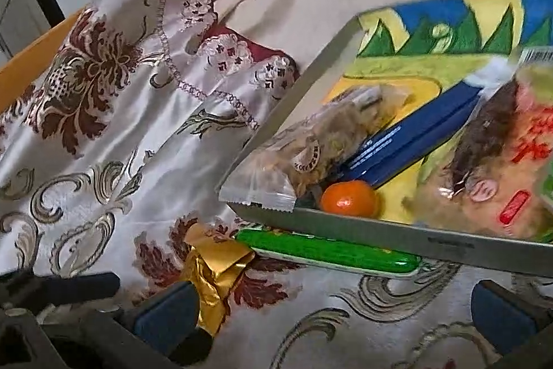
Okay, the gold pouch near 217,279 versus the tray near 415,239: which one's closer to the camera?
The tray
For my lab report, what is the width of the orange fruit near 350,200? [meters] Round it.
0.02 meters
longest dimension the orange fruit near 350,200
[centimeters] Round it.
3 centimeters
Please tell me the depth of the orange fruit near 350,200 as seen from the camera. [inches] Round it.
10 inches
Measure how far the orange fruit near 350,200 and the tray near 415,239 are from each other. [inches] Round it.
2 inches
